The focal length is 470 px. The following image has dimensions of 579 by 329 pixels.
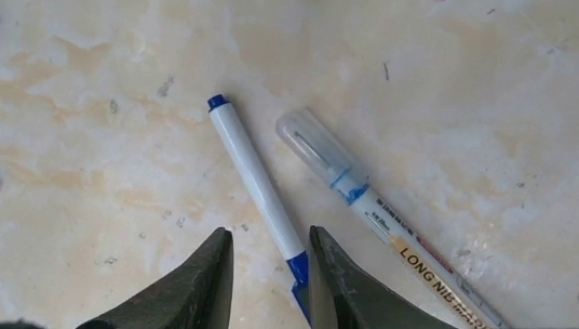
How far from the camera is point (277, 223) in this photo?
189 mm

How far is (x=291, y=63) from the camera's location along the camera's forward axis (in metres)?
0.189

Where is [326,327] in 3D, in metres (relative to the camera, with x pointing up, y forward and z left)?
(-0.034, 0.096, -0.008)

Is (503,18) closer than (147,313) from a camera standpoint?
No

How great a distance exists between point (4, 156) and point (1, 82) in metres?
0.033

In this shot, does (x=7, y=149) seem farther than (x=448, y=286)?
Yes

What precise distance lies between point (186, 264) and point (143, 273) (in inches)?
4.25

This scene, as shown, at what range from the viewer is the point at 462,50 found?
7.00 inches

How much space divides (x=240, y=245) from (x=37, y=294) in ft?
0.334

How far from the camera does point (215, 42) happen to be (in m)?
0.193

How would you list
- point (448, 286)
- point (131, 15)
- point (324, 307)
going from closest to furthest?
point (324, 307), point (448, 286), point (131, 15)

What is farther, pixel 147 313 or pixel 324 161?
pixel 324 161

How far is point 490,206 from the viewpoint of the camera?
17.9 cm

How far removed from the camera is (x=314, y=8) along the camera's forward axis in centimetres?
18.6

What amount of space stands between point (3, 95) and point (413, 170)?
184 millimetres

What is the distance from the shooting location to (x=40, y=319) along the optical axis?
21.4cm

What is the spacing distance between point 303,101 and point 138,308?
4.81 inches

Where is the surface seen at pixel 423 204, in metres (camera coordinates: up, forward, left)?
(-0.015, 0.183, -0.053)

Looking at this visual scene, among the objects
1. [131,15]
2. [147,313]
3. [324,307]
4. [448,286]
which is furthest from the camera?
[131,15]

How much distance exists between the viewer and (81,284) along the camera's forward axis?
209mm

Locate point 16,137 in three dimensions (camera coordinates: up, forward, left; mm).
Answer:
(12, 210, 124)

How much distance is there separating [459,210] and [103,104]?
155mm

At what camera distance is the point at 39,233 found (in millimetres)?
211
